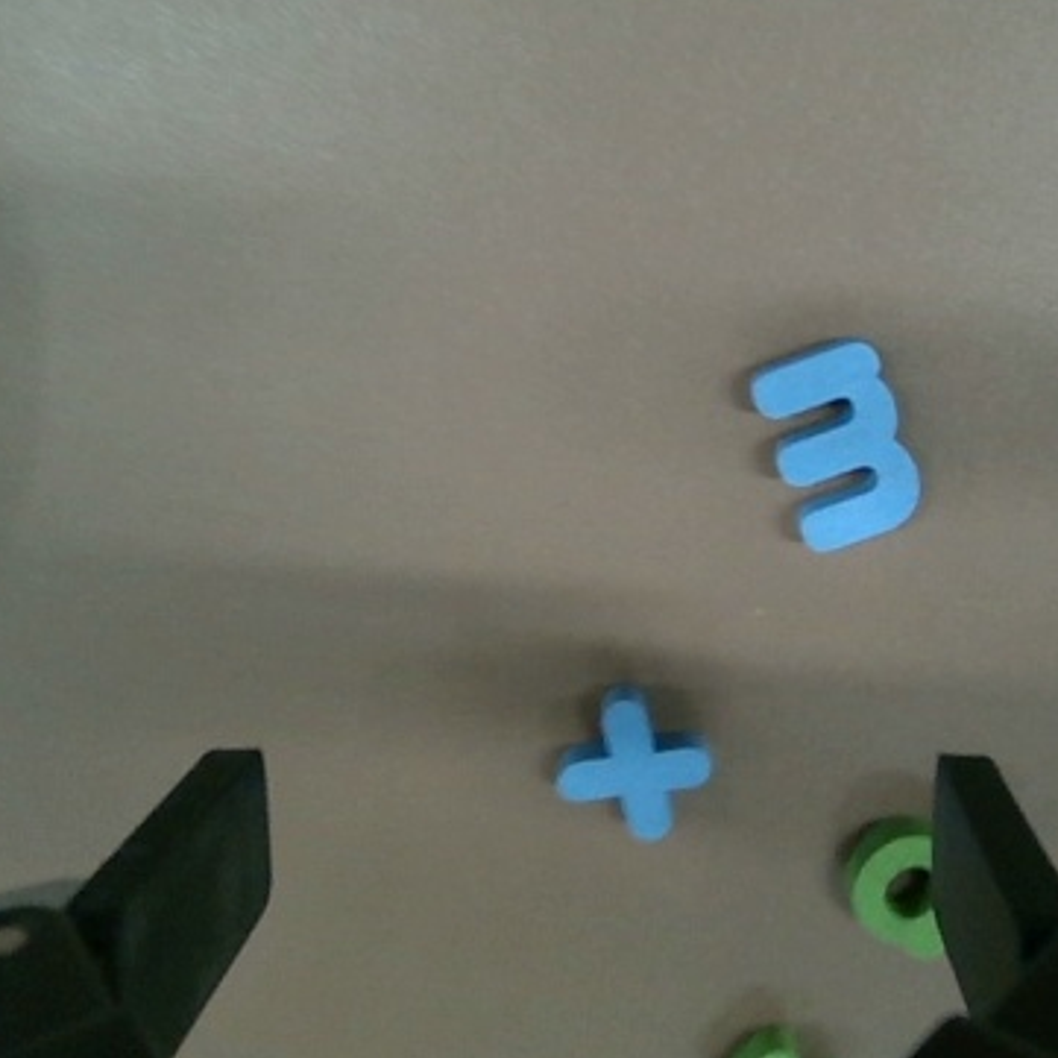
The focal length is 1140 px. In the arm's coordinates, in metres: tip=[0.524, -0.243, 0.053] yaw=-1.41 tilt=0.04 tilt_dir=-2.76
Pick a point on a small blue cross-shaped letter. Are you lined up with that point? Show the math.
Small blue cross-shaped letter: at (640, 766)
Spot straight below the gripper: (617, 666)
Gap right in the image ≈ 0.004 m
Gap up in the image ≈ -0.018 m
Image right, in the arm's axes = (cos(yaw), sin(yaw)) = (cos(-1.41), sin(-1.41)) = (0.160, -0.987)
Image up, in the arm's axes = (-sin(yaw), cos(yaw)) = (0.987, 0.160)
Move = gap right × image right + gap up × image up = 0.004 × (0.160, -0.987) + (-0.018) × (0.987, 0.160) = (-0.017, -0.007) m
Goal = tip + move = (0.524, -0.243) + (-0.017, -0.007) = (0.507, -0.250) m
Length of the move = √((-0.017)² + (-0.007)²) = 0.018 m
Lined up (within 0.02 m)? 0.018 < 0.02, so yes
